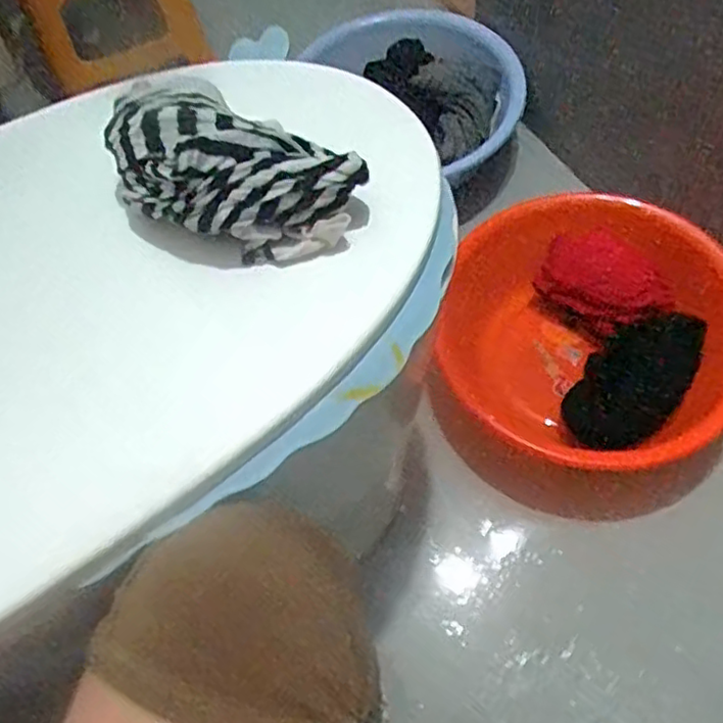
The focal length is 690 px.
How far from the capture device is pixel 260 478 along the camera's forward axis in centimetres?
40.4

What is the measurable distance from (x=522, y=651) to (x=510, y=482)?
210 mm

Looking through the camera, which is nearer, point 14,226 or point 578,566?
point 14,226

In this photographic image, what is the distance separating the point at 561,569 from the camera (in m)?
0.73

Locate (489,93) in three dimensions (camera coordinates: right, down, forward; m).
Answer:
(0.178, -0.373, 0.954)

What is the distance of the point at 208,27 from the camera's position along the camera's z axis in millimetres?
1241

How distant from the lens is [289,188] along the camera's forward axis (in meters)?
0.42

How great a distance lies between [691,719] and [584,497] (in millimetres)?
258

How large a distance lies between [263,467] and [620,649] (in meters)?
0.49

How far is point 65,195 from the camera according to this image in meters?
0.52

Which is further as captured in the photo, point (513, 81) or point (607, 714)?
point (513, 81)

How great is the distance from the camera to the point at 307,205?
1.410 ft

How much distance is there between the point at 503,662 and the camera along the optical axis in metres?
0.70

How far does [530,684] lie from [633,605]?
134 mm

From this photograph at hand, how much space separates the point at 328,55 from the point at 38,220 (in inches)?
25.23

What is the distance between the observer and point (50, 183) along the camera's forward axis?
1.610 ft

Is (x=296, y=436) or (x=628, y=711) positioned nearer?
(x=296, y=436)

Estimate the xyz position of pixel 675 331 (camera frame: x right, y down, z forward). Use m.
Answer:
(0.360, -0.035, 0.786)

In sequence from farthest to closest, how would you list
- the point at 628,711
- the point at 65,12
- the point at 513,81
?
1. the point at 65,12
2. the point at 513,81
3. the point at 628,711

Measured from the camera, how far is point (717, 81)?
39.57 inches

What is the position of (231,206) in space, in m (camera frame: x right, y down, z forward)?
(-0.079, -0.094, 0.418)

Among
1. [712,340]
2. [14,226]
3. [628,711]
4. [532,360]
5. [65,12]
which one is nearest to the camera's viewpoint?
[14,226]

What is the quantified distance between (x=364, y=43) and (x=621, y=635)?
869 mm
